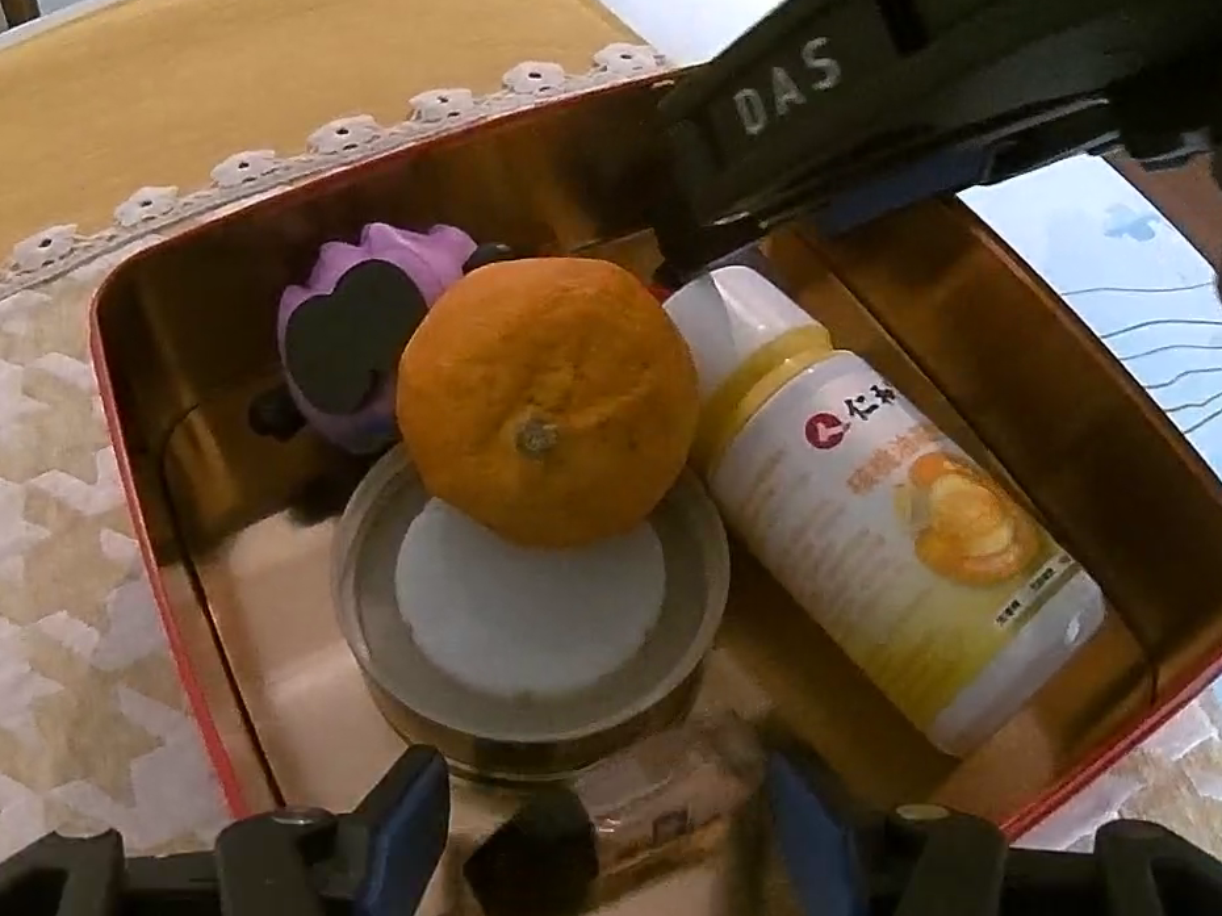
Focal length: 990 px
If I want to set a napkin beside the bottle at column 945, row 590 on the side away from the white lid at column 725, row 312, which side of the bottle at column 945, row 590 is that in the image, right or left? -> right
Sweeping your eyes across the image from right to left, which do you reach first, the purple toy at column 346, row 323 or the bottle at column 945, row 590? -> the bottle
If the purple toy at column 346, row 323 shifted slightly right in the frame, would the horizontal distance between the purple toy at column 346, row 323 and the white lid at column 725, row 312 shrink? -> yes
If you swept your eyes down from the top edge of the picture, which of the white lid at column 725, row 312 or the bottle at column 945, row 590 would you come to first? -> the white lid
